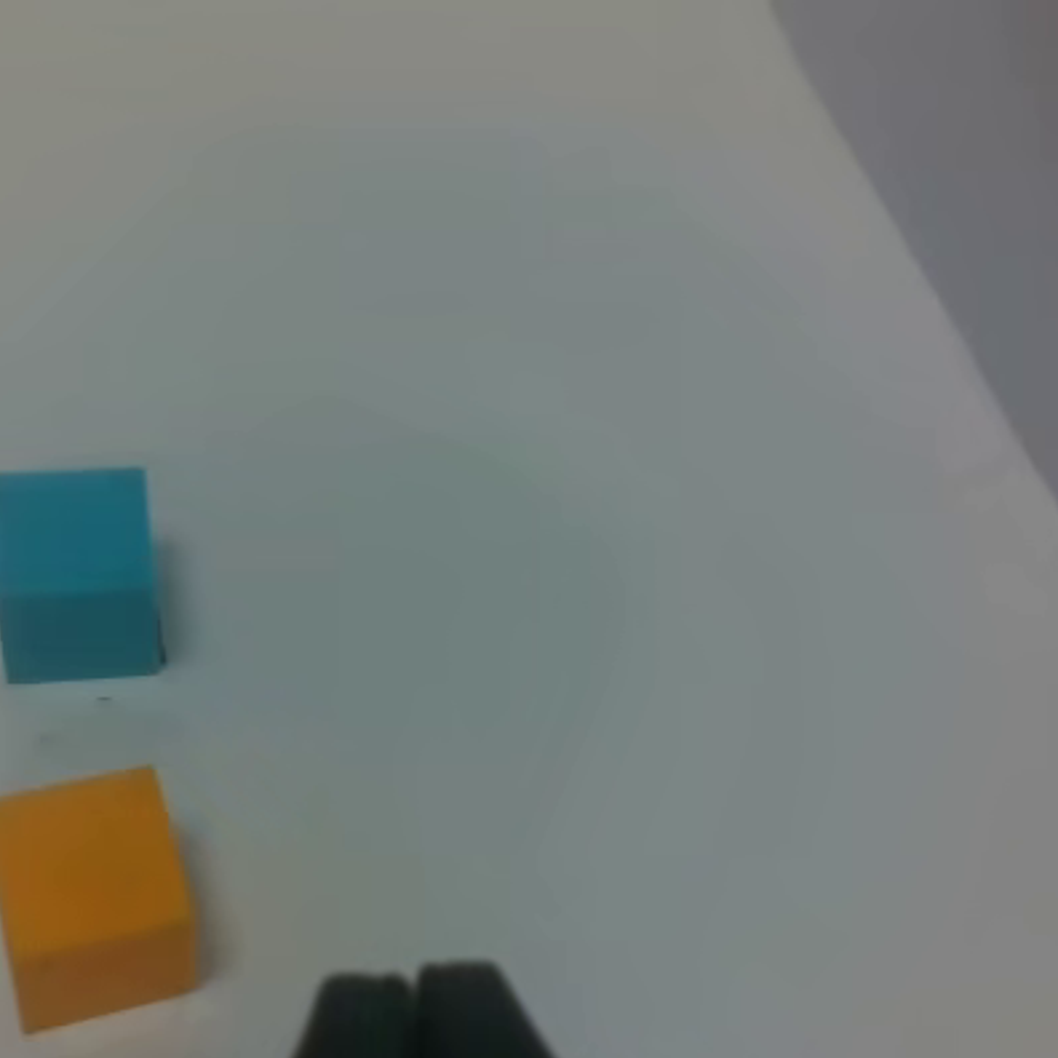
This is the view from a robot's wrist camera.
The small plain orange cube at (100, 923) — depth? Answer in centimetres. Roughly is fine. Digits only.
35
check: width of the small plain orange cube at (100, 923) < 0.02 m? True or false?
false
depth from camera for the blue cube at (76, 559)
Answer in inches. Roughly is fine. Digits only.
16
